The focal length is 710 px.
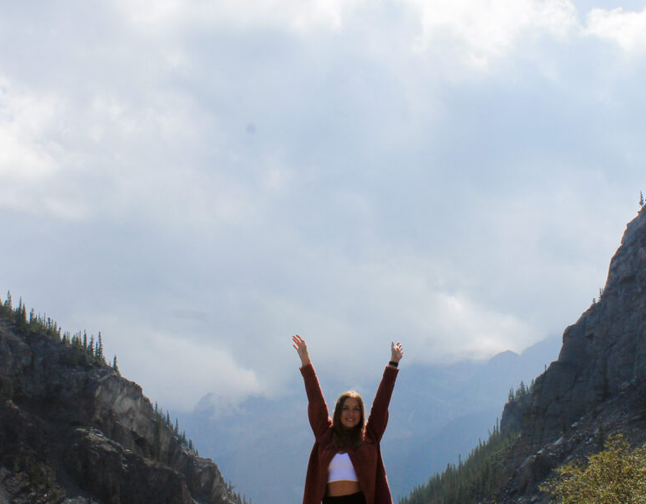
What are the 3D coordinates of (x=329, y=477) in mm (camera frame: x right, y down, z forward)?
(78, 2655, 8365)

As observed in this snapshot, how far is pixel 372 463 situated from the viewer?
8.32 metres

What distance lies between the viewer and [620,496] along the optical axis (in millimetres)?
27749

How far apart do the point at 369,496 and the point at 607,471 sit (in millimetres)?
25849

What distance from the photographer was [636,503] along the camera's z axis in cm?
2602

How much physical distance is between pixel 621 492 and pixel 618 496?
241 millimetres

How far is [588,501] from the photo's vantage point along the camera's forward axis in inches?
1158

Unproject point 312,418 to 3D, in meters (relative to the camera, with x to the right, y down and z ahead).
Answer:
(-0.12, 2.04, 8.68)

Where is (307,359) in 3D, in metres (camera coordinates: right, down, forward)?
(-0.19, 1.35, 8.90)

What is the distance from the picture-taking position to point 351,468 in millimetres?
8302

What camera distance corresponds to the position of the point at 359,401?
8.69 metres

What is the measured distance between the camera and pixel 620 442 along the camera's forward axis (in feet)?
109

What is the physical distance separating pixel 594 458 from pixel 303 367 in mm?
26898

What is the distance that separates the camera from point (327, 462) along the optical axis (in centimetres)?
841

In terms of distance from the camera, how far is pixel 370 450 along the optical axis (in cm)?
836
